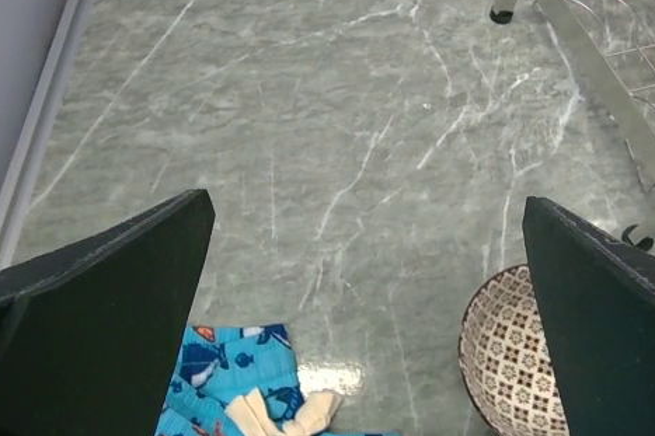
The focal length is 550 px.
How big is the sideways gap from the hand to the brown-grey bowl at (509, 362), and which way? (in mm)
Right: 89 mm.
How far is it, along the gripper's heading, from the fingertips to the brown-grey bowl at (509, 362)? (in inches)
Roughly 1.7 in.
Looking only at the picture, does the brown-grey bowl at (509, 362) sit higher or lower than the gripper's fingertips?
Lower.
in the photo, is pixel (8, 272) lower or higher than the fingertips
Lower.
